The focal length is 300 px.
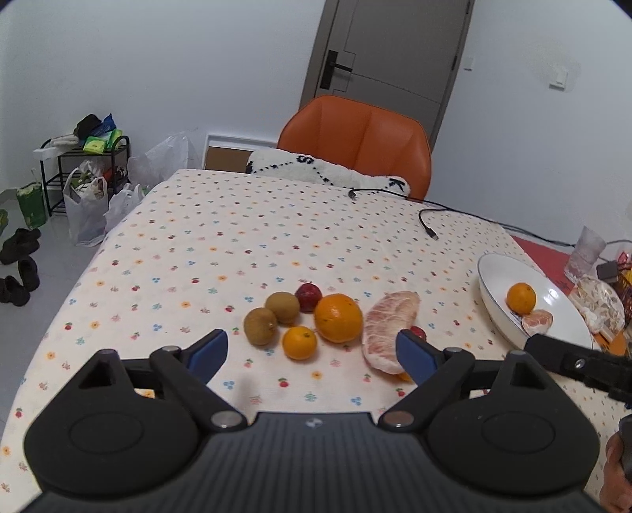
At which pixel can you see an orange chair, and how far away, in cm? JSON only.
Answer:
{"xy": [356, 138], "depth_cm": 86.8}

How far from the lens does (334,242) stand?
362 millimetres

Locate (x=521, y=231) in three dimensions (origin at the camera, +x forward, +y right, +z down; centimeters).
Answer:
(61.7, 53.2, -8.5)

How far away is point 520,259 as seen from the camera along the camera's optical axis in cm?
48.2

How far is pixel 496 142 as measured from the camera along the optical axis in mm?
1132

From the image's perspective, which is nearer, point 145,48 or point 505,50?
point 505,50

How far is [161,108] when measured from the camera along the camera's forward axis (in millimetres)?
1344

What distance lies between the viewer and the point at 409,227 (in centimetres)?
45.6

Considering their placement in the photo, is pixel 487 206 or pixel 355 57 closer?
pixel 487 206

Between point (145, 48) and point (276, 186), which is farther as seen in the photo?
point (145, 48)

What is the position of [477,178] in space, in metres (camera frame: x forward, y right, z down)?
(1.280, 0.827, -0.435)

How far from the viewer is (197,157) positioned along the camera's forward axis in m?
1.46

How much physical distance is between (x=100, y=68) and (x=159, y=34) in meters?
0.42

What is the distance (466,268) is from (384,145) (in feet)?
1.95

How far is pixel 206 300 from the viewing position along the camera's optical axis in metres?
0.24

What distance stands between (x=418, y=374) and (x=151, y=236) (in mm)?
295

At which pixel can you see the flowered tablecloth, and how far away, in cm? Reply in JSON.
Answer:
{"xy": [237, 237], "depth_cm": 32.3}

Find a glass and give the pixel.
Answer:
[587, 253]

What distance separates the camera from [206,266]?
0.27 metres

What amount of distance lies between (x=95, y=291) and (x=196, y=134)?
5.146 ft

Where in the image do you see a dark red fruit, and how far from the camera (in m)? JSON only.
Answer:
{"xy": [308, 297], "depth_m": 0.246}
